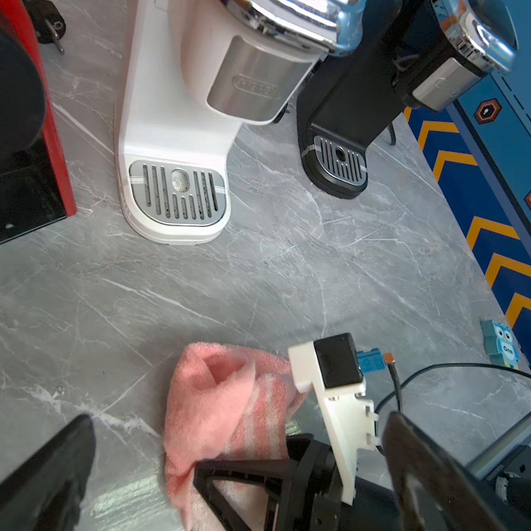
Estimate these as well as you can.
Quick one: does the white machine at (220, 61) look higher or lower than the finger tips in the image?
Higher

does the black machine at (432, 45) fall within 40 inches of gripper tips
Yes

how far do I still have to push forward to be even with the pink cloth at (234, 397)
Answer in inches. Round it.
Roughly 4 inches

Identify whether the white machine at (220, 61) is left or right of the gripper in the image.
Left

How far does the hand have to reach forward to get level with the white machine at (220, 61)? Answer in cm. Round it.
Roughly 13 centimetres

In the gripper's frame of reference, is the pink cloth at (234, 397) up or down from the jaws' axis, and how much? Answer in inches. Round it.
Down: 4 inches

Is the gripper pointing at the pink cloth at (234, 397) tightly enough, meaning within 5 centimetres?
No

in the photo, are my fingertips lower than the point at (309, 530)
No

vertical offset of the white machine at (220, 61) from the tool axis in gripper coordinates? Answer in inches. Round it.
Up: 4 inches

